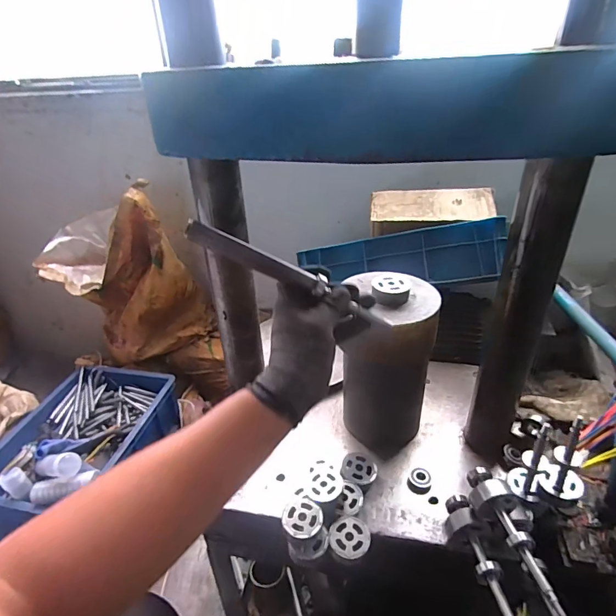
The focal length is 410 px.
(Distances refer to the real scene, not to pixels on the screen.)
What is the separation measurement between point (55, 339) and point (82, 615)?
176.2cm

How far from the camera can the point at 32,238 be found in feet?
4.903

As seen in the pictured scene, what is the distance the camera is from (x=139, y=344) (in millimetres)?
1243

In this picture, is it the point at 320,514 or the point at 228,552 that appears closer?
the point at 320,514

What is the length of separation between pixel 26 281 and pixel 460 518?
1713mm

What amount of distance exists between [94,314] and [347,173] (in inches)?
51.97

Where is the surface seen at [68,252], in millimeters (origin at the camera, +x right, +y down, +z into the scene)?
(-692, -160, 1192)

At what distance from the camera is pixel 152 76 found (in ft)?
1.459

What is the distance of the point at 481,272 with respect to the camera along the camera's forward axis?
2.686 ft

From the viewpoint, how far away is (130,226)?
108.7cm

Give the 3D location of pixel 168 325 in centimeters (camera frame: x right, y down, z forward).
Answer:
(-43.3, 5.4, 127.5)

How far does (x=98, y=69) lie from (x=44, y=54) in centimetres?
21.3

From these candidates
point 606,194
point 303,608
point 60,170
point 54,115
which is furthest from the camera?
point 60,170

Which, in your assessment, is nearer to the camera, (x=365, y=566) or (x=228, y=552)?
(x=228, y=552)

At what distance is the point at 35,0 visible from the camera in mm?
1399

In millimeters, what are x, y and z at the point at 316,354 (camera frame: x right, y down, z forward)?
(8, 45, 396)

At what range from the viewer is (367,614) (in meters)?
0.807

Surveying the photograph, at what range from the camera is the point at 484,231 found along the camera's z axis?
805 millimetres

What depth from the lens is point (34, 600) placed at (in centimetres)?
26.9

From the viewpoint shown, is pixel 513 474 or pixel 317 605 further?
pixel 317 605

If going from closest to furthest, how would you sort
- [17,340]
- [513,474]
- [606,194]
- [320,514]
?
[320,514] < [513,474] < [606,194] < [17,340]

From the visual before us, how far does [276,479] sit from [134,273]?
0.788 meters

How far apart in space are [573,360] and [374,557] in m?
0.732
